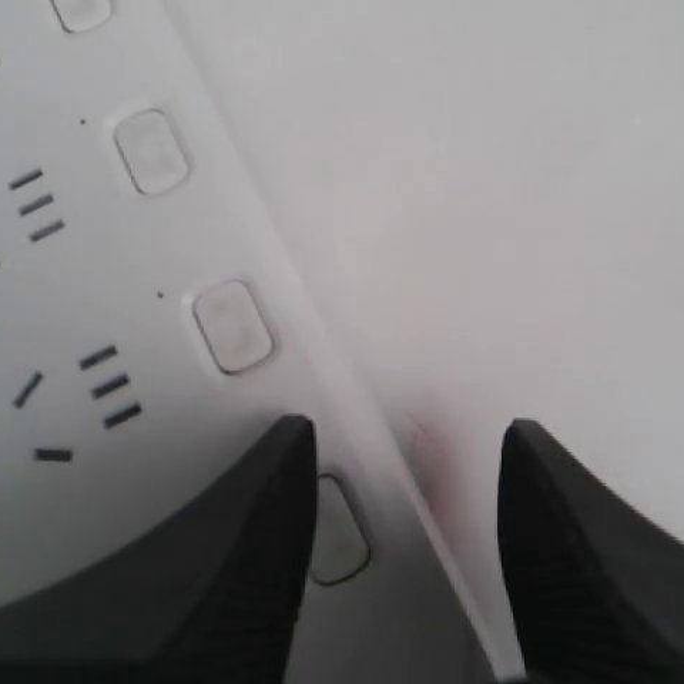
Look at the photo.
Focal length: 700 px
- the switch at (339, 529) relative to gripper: Left: 1.2 centimetres; down: 0.5 centimetres; forward: 0.1 centimetres.
